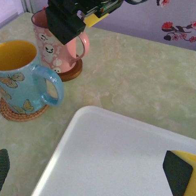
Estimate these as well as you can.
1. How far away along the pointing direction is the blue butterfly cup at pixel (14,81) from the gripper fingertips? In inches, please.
Approx. 6.0 inches
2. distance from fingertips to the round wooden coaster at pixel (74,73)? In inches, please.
Approx. 12.0 inches
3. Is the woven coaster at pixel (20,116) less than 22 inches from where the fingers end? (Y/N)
Y
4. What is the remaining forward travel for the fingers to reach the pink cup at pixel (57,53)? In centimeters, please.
Approx. 26.9 centimeters
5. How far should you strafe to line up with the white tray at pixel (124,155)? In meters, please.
Right 0.066 meters
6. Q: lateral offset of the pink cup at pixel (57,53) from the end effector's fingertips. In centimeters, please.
Left 6.2 centimeters
